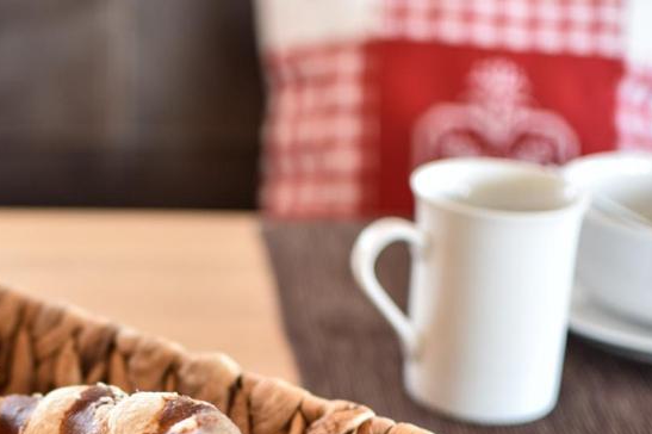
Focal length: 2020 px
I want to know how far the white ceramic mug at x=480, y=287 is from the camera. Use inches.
About 33.1 inches
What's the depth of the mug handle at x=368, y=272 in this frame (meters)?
About 0.887 meters
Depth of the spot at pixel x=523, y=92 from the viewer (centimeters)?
About 121.4 centimeters
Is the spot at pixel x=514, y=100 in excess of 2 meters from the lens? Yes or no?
No
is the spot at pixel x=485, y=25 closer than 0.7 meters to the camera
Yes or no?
No
